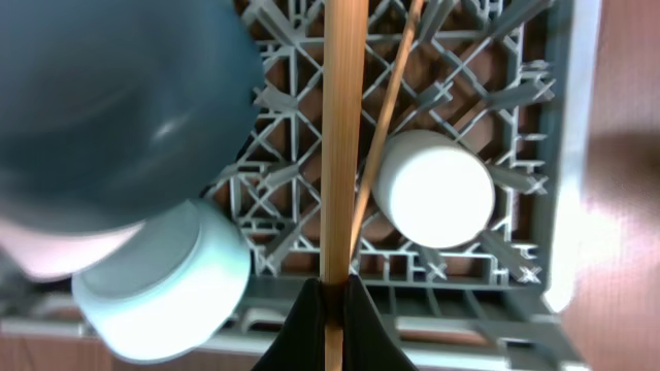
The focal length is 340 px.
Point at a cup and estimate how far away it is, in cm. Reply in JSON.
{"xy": [434, 190], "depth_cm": 18.3}
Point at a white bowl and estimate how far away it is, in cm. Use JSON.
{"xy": [159, 294], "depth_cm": 20.5}
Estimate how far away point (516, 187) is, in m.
0.20
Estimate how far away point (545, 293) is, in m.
0.26
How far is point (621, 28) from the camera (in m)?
0.25
